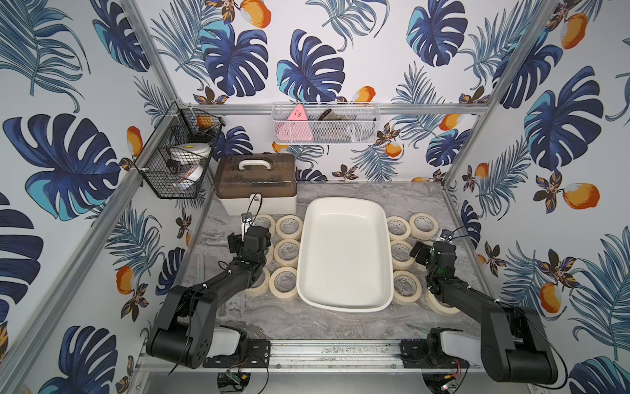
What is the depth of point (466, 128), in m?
1.035
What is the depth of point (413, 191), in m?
1.195
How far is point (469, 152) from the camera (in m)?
1.091
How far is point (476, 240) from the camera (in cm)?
104.4
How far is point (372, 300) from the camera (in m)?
0.859
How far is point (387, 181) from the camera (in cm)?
127.4
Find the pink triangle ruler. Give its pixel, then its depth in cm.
(297, 129), 88.6 cm
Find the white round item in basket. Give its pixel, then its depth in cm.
(188, 153), 80.4 cm
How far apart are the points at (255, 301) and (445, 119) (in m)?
1.024
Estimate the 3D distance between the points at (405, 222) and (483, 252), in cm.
32.5
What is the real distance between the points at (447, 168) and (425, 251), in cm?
56.5
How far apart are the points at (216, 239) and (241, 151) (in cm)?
41.4
